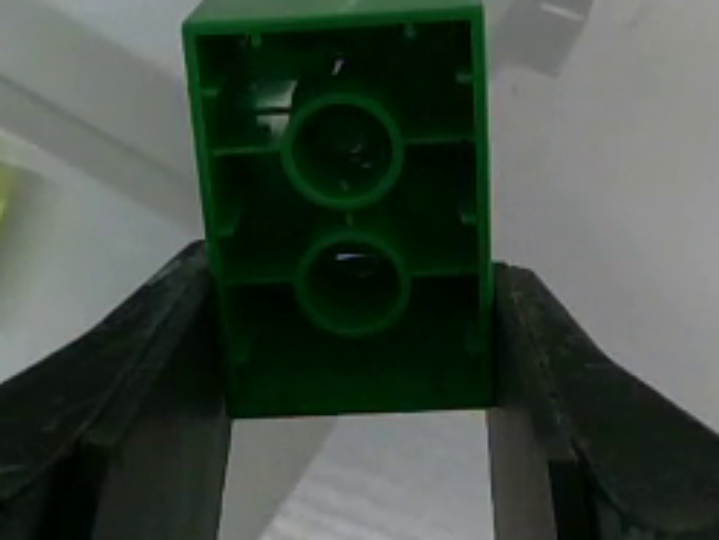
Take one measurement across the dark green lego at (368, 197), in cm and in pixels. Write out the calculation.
Real size ~ 3.2 cm
Edges: (204, 206), (487, 191)
Apparent size = sqrt((487 - 204)**2 + (206 - 191)**2) = 283 px
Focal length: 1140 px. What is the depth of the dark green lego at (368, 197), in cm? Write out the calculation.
Depth = focal length * real size / apparent size = 1140 * 3.2 / 283 = 12.9 cm
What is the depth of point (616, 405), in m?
0.09
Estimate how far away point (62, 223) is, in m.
0.22
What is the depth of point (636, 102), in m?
0.24
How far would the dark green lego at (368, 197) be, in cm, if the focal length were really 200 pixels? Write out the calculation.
Depth = focal length * real size / apparent size = 200 * 3.2 / 283 = 2.3 cm
